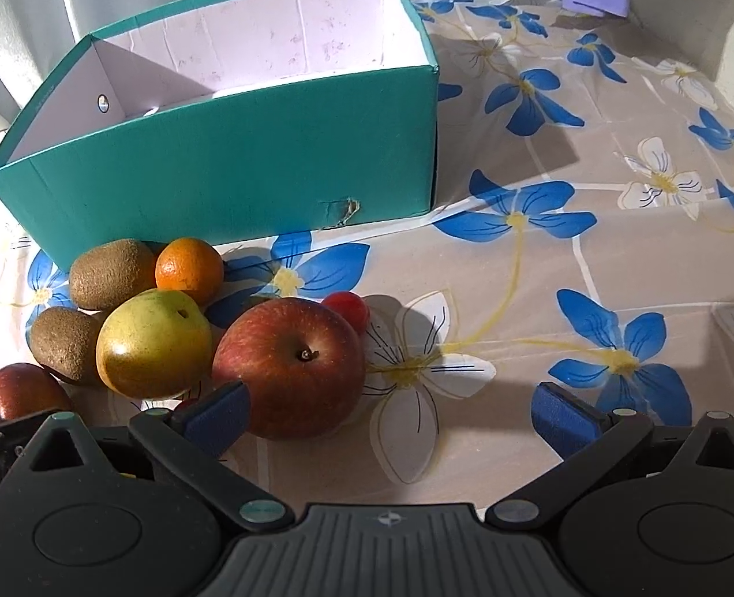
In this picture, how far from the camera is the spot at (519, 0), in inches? Looks like 18.1 in.
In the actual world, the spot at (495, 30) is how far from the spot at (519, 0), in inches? They're about 4.8 in apart.
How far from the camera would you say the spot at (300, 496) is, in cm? That's 19.1 cm.
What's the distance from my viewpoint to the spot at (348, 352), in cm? Approximately 18.4 cm.
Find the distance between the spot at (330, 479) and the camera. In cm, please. Estimated at 19.4 cm.
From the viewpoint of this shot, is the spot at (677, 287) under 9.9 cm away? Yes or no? No.
